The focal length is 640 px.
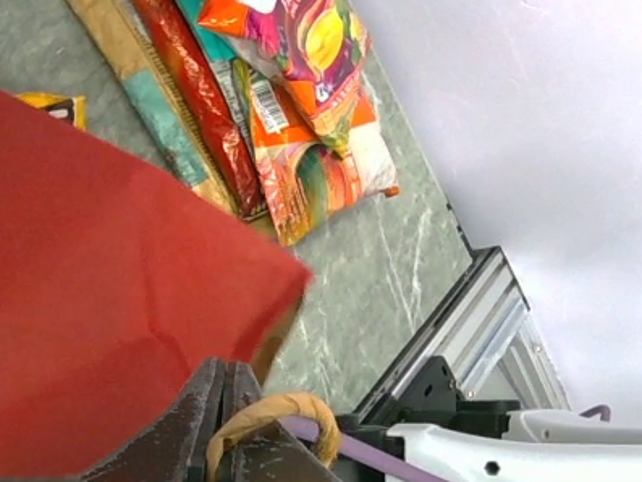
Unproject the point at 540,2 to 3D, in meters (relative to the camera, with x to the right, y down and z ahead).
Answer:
(0.203, -0.221, 0.634)

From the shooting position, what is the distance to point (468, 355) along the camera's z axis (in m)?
0.700

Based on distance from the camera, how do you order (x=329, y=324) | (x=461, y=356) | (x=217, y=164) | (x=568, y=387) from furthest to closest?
(x=568, y=387) > (x=461, y=356) > (x=329, y=324) > (x=217, y=164)

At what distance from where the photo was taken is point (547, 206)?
28.84 inches

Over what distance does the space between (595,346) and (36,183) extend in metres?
0.716

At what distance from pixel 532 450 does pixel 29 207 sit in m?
0.222

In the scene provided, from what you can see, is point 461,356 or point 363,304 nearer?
point 363,304

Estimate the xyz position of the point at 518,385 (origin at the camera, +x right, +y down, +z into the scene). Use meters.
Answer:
(0.236, 0.175, 0.775)

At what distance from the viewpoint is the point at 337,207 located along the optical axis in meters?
0.482

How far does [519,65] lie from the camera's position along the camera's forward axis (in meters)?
0.672

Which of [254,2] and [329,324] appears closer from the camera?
[254,2]

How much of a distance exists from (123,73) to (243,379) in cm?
36.6

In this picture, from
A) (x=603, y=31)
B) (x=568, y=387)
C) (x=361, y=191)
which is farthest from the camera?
(x=568, y=387)

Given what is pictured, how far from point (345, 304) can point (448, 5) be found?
1.078ft

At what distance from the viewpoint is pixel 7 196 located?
0.816ft

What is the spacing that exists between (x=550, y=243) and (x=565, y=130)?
13.6 centimetres

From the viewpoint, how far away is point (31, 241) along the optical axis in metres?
0.244

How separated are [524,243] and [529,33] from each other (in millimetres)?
238

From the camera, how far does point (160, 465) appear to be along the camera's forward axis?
0.083 m

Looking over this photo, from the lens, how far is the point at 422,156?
0.720m

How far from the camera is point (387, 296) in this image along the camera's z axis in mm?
627

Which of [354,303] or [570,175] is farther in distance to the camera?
[570,175]

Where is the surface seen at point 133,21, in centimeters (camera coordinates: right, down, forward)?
(-13.0, -15.1, 43.9)
